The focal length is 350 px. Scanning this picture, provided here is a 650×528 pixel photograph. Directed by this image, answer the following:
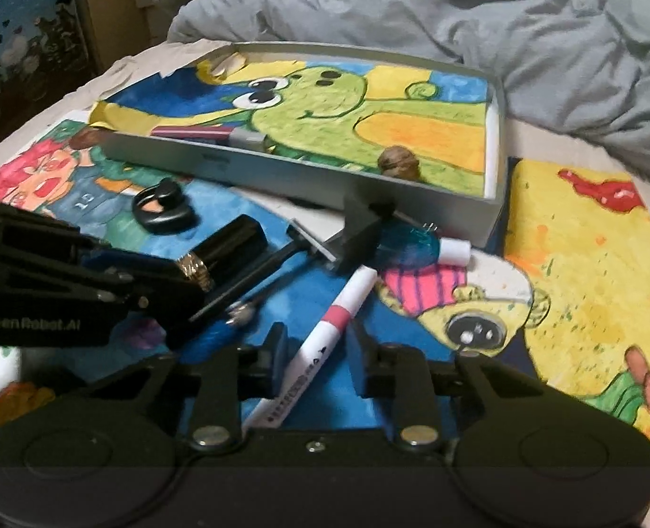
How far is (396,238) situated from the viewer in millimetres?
195

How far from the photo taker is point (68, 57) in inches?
30.16

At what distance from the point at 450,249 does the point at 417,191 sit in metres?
0.036

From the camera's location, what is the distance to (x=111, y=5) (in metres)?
0.795

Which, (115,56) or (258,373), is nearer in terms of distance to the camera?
(258,373)

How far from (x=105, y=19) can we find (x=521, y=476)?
4.602ft

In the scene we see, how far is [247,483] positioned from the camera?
4.5cm

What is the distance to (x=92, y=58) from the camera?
85.6 centimetres

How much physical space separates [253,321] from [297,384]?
0.051m

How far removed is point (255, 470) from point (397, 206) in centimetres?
16.4

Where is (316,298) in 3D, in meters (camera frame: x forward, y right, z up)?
(0.170, -0.004, -0.017)

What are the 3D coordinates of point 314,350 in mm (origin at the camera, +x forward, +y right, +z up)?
(129, -4, -32)

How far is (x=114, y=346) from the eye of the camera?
0.155m

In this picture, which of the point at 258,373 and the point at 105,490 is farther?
the point at 258,373

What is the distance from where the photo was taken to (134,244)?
0.205m

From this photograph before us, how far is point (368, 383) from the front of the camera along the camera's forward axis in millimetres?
90
